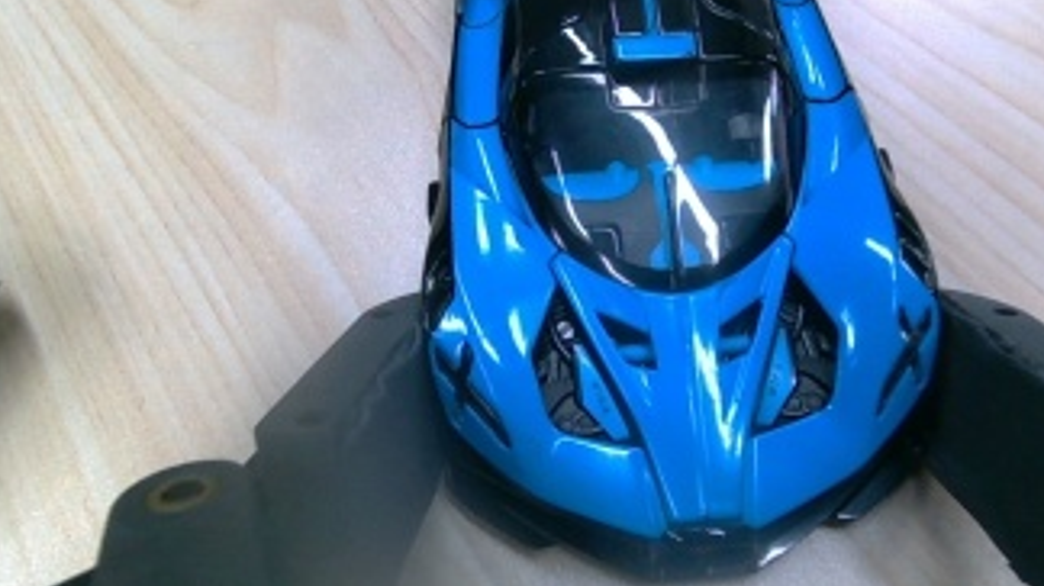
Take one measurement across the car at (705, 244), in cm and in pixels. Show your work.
Physical span ≈ 5.8 cm
Endpoints: (430, 244), (926, 244)
Span in the image = 926 - 430 = 496 px
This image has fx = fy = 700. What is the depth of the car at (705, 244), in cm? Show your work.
Distance from the camera = focal length × physical span / span in the image = 700 × 5.8 / 496 = 8.2 cm
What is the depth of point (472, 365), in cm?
7.6
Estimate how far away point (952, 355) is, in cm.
8.0
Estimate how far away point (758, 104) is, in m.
0.081
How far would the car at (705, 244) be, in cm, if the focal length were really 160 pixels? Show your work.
Distance from the camera = focal length × physical span / span in the image = 160 × 5.8 / 496 = 1.9 cm
